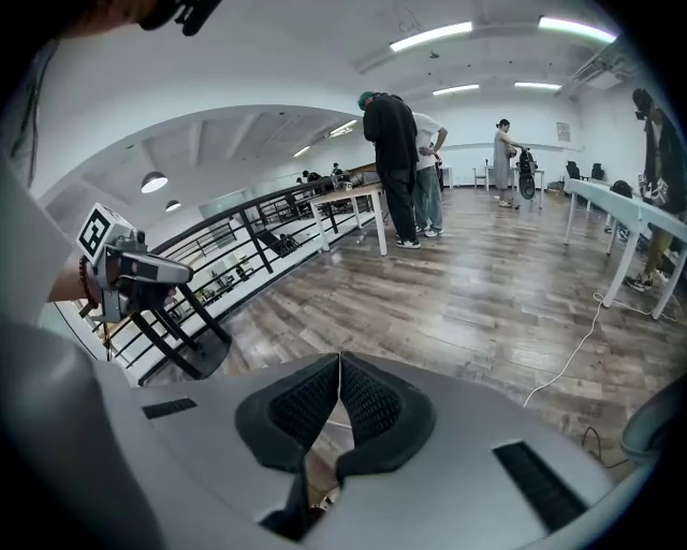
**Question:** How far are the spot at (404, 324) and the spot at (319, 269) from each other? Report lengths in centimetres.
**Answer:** Roughly 122.1 cm

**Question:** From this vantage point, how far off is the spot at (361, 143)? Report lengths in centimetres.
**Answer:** Roughly 549.9 cm

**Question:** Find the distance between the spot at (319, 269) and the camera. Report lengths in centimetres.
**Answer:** Roughly 191.8 cm

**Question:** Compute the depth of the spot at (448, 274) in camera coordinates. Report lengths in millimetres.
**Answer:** Roughly 1219 mm

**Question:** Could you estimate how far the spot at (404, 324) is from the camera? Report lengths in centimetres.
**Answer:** Roughly 95.1 cm

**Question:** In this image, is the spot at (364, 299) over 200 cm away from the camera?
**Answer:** No

